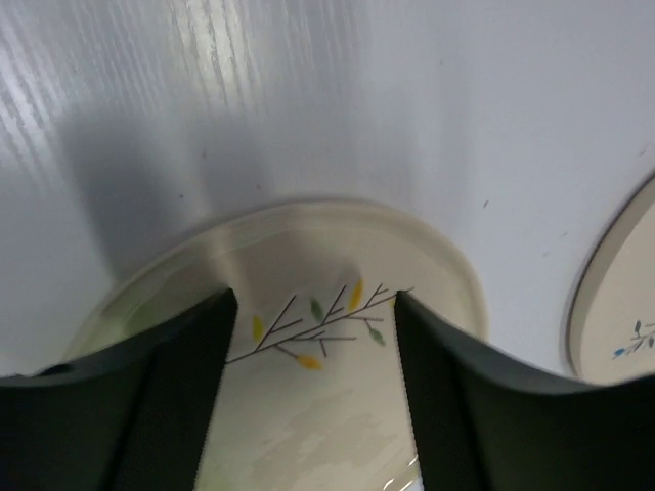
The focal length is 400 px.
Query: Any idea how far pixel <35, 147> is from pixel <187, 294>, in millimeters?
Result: The real-world distance between pixel <35, 147> and pixel <187, 294> is approximately 62 millimeters.
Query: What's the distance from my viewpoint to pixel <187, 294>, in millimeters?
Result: The camera depth at pixel <187, 294> is 140 millimeters.
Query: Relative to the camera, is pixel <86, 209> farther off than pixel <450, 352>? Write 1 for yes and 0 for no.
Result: 1
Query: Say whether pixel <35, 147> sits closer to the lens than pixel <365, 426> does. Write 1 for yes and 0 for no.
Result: 1
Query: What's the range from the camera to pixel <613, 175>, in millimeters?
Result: The z-distance from the camera to pixel <613, 175> is 218 millimeters.
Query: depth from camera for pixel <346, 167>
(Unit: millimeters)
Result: The image puts pixel <346, 167> at a depth of 150 millimeters.
